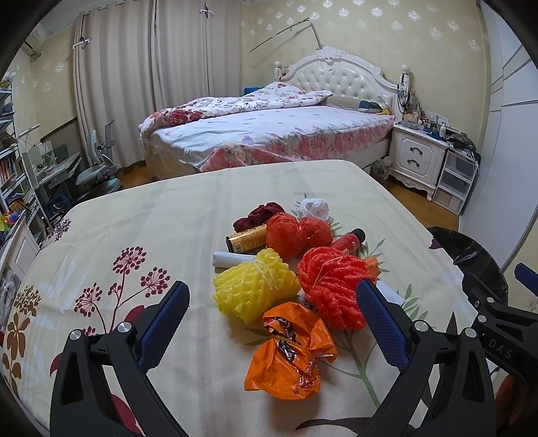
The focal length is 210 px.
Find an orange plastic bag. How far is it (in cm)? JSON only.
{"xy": [290, 237], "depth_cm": 20.4}
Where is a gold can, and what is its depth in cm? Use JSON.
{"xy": [243, 241], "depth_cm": 22.7}
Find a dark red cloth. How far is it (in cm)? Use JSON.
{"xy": [262, 213], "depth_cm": 26.0}
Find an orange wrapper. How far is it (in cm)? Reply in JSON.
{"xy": [282, 369], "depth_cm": 10.3}
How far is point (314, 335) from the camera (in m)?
0.128
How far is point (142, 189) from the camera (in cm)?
39.2
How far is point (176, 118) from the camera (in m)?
1.070
